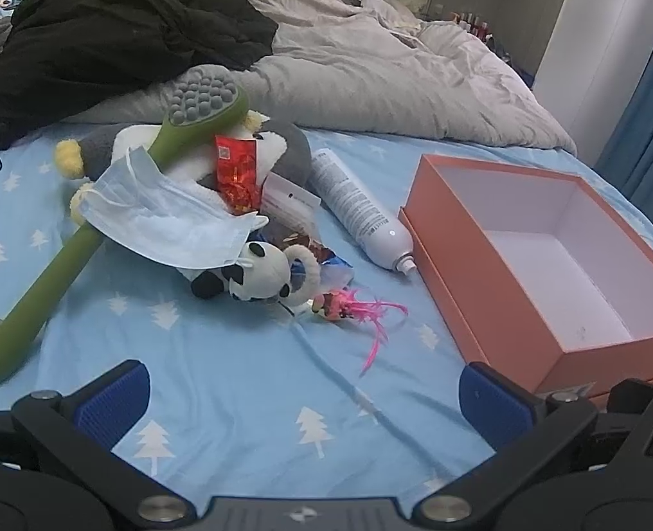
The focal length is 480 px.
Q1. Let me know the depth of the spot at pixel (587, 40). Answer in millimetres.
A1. 1821 mm

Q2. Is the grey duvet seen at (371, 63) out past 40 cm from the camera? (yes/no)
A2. yes

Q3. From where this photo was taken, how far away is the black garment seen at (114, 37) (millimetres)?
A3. 618 mm

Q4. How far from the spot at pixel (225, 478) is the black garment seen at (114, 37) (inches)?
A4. 24.6 in

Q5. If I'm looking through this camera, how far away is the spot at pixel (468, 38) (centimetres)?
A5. 137.9 cm

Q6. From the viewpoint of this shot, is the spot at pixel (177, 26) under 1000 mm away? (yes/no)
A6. yes

